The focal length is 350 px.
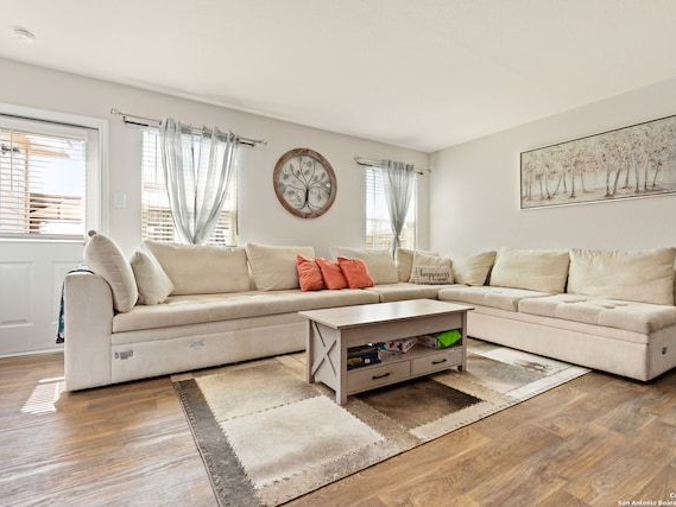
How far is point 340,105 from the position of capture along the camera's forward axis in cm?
359

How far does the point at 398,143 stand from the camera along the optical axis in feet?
16.0

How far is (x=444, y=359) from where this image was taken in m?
2.40

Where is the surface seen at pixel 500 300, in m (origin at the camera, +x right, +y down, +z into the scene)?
(1.50, 0.44, 3.20)

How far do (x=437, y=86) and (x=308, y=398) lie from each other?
2823mm

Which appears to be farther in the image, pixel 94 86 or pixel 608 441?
pixel 94 86

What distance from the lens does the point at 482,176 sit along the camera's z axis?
15.0 feet

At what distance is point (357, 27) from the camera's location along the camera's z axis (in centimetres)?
234

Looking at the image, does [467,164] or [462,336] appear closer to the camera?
[462,336]

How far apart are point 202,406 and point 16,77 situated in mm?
3026

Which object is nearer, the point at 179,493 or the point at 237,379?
the point at 179,493

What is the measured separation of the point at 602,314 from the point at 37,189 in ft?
14.9

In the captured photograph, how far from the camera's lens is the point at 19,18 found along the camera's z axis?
89.0 inches

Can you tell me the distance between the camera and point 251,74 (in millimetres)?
2977

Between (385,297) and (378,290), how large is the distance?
147mm

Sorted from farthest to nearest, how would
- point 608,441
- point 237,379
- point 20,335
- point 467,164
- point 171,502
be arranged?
point 467,164
point 20,335
point 237,379
point 608,441
point 171,502

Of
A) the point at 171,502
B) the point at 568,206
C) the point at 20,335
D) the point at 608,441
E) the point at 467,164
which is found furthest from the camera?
the point at 467,164

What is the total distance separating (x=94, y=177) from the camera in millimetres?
3128

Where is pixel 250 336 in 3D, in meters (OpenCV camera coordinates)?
(-0.68, 0.64, 2.70)

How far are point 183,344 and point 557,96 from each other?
396 cm

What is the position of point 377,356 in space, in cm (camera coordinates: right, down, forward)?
(24, 64, 215)

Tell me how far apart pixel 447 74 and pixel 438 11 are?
83 centimetres

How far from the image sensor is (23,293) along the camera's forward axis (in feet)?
9.40
